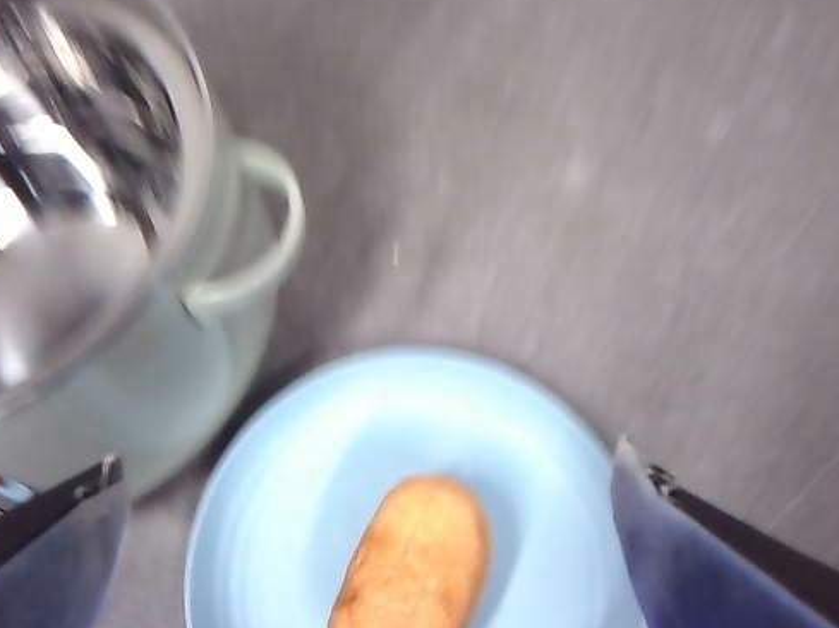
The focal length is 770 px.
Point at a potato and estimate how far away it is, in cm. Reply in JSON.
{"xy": [412, 579], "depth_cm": 29.9}
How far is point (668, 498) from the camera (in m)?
0.094
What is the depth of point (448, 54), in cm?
50.0
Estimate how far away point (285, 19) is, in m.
0.527
